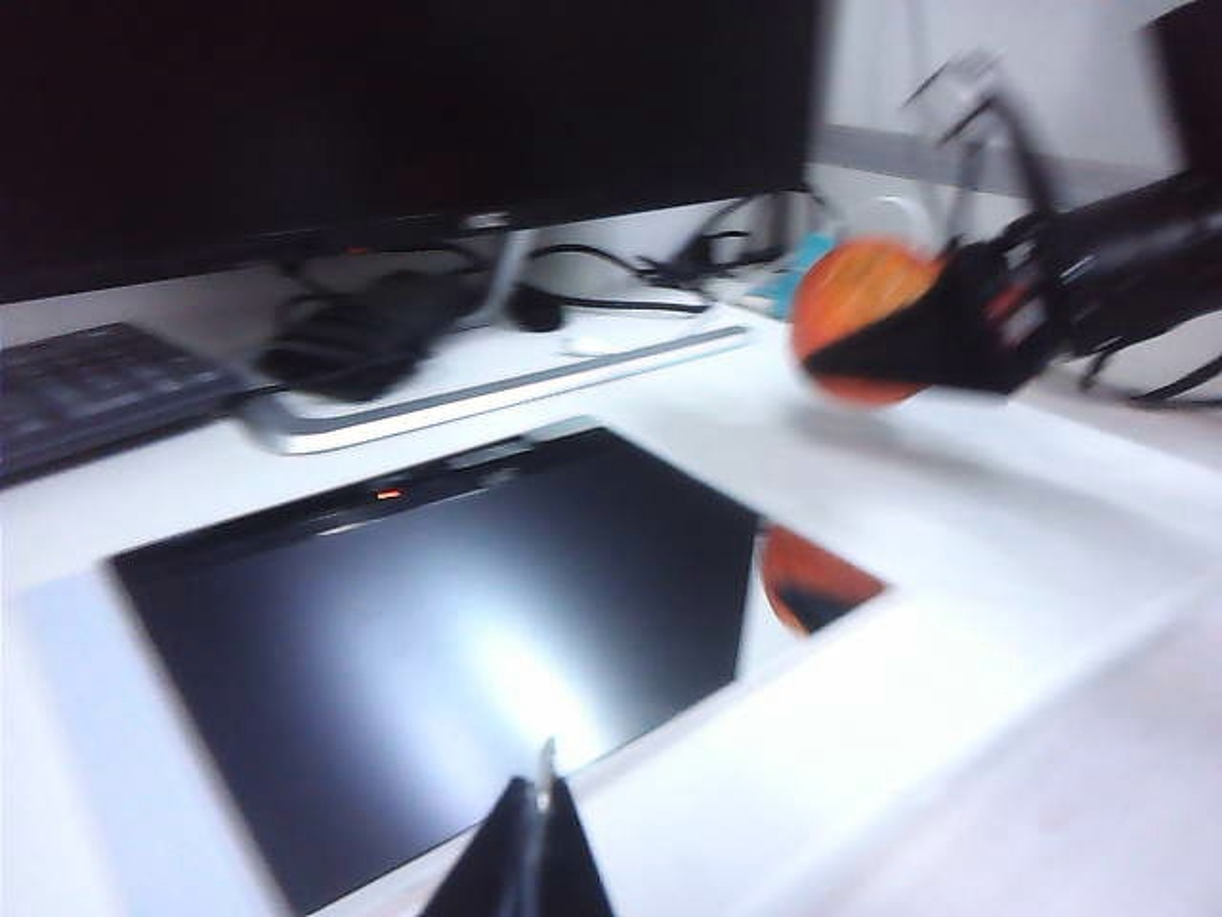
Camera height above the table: 19.6 centimeters.
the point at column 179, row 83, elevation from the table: 16.1 centimeters.
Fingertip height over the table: 11.8 centimeters.
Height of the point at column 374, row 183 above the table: 11.3 centimeters.
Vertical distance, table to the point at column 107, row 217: 10.8 centimeters.
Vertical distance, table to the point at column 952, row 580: 0.0 centimeters.
